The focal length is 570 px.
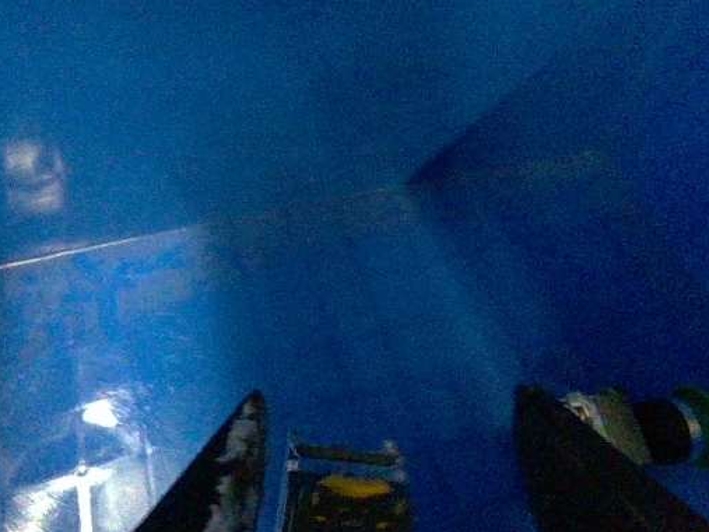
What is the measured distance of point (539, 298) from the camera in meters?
0.314

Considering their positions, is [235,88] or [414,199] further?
[414,199]

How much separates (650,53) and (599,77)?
0.092ft

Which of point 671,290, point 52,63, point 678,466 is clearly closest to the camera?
point 52,63

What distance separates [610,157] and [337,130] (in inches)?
7.53

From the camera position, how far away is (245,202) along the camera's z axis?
1.034ft

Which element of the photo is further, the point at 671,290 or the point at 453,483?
the point at 671,290

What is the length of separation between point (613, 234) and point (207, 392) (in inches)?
9.91

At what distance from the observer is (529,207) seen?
0.349 m

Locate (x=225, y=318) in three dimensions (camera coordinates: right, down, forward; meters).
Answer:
(-0.066, 0.027, 0.286)

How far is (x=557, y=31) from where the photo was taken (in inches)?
11.47

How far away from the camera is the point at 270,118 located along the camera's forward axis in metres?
0.275

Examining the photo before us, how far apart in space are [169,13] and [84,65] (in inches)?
1.57

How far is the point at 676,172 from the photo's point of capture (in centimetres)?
33.0

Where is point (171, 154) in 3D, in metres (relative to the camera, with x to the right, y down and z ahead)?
(-0.089, -0.054, 0.273)

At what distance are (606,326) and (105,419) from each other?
0.258m

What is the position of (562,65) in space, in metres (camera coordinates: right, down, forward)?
(0.113, -0.109, 0.311)

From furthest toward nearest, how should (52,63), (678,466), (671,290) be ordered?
(671,290), (678,466), (52,63)

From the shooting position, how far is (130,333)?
0.903 ft

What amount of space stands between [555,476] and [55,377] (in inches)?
9.62

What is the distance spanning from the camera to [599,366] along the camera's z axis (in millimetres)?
294

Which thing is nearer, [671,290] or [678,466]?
[678,466]

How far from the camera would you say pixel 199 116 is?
261mm
